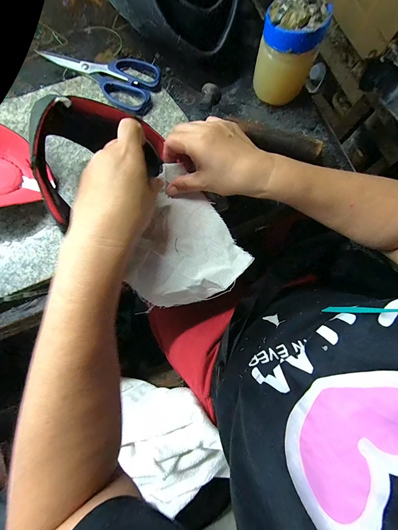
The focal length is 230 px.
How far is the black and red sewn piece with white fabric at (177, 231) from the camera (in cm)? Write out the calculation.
Edge pixels: (45, 96), (200, 300)
Real span across the view ≈ 28.2 cm
Apparent span = √((200 − 45)² + (300 − 96)²) = 256 px
Depth = focal length × real span / apparent span = 230 × 28.2 / 256 = 25.3 cm
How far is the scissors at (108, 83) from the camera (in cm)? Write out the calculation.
Edge pixels: (37, 51), (157, 91)
Real span across the view ≈ 18.4 cm
Apparent span = √((157 − 37)² + (91 − 51)²) = 126 px
Depth = focal length × real span / apparent span = 230 × 18.4 / 126 = 33.6 cm
